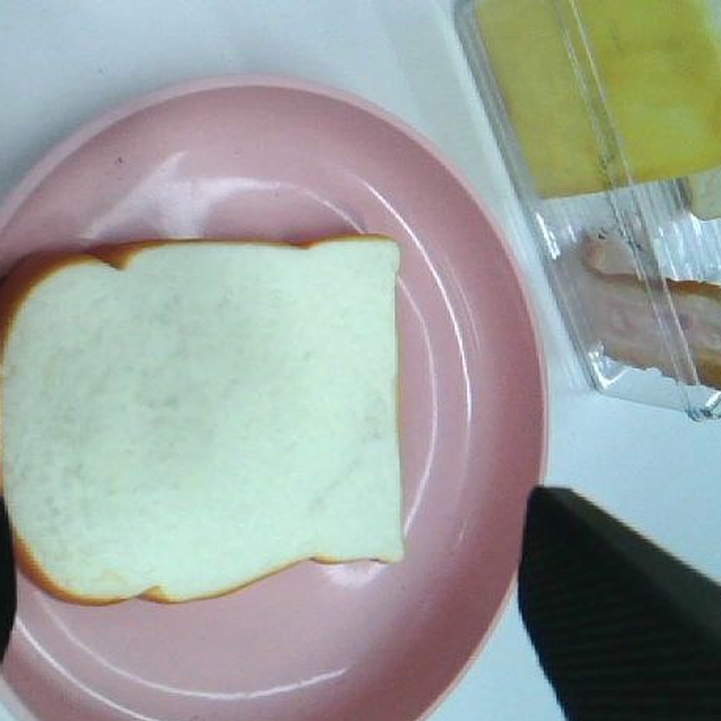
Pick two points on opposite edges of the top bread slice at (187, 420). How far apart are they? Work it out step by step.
Actual size ~ 9.9 cm
Opposite edges: (182, 242), (193, 598)
Apparent size = sqrt((193 - 182)**2 + (598 - 242)**2) = 356 px
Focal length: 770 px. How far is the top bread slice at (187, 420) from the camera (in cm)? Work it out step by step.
Distance = focal length * actual size / apparent size = 770 * 9.9 / 356 = 21.4 cm
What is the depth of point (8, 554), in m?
0.116
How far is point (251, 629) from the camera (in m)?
0.250
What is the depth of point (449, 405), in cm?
28.7
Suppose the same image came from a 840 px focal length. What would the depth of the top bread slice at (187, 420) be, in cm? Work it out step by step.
Distance = focal length * actual size / apparent size = 840 * 9.9 / 356 = 23.4 cm
